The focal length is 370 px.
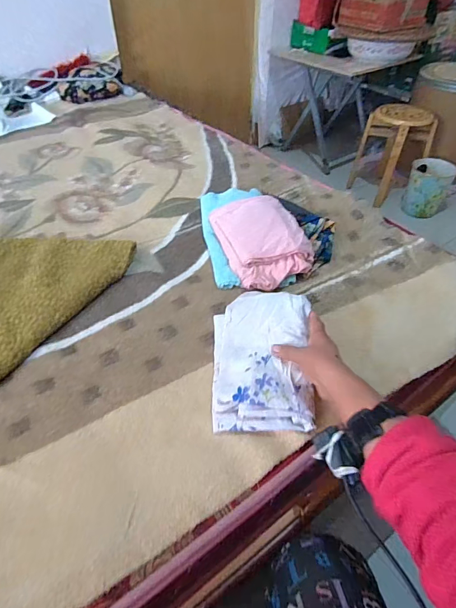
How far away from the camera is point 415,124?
171.3 centimetres

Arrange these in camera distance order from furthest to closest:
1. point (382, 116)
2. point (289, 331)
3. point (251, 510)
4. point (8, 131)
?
point (382, 116), point (8, 131), point (289, 331), point (251, 510)

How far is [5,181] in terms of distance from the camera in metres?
1.04

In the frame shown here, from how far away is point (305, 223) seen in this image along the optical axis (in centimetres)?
82.9

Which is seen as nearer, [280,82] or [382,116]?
[382,116]

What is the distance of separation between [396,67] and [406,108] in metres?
0.55

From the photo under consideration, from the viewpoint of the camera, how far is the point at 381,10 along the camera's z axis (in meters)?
1.66

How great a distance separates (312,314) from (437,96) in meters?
1.97

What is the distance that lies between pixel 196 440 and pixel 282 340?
0.20 m

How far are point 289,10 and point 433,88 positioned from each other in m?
0.87

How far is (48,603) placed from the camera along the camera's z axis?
393mm

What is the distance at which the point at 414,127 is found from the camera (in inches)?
67.87

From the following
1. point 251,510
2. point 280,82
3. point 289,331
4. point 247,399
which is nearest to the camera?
point 251,510

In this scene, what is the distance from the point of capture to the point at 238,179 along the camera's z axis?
1.07 m

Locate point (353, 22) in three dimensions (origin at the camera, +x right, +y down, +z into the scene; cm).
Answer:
(59.5, -133.1, 175.4)

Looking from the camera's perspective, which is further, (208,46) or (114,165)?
(208,46)

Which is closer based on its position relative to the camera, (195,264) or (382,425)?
(382,425)

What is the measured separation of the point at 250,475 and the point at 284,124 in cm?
232.4

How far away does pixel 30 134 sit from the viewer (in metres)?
1.27

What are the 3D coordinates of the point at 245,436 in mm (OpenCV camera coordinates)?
(25, 185, 517)

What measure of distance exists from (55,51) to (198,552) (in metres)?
1.84

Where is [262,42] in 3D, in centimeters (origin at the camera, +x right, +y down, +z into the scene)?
(19.2, -145.5, 206.6)

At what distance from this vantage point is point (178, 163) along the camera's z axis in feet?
3.61
